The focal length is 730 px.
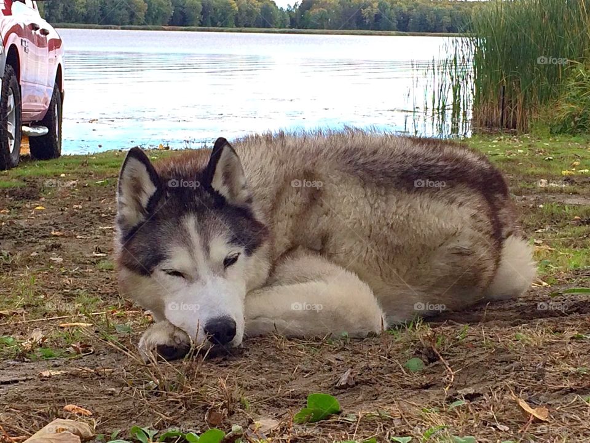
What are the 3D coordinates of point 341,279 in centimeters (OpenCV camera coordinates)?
(23, 29, 369)

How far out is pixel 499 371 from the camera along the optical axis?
281cm

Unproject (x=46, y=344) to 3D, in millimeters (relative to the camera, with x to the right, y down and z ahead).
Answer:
(-1311, 650, 3863)

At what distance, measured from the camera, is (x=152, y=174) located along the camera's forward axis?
358 centimetres

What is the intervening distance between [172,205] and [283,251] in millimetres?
650

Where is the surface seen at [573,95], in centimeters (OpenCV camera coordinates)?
(559, -252, 1471)

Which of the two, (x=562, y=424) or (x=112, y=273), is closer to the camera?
(x=562, y=424)

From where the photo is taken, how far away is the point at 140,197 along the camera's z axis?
364 centimetres

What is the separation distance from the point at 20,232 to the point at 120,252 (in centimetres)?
347

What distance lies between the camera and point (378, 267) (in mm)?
3891

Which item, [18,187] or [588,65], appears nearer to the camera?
[18,187]

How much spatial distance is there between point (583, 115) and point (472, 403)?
13.6 metres

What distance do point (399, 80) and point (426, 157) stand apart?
23329 mm

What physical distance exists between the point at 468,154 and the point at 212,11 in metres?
20.2

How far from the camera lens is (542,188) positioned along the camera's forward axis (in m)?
8.91

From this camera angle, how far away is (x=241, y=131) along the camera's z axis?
14.9 m

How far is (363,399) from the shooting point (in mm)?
2721

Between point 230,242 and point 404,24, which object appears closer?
point 230,242

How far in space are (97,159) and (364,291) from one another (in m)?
8.41

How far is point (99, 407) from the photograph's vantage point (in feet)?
8.93

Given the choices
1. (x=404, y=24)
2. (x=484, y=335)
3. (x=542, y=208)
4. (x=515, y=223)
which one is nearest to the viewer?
(x=484, y=335)

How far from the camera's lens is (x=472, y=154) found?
448 centimetres

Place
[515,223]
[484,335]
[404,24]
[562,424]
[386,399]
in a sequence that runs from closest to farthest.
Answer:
[562,424]
[386,399]
[484,335]
[515,223]
[404,24]
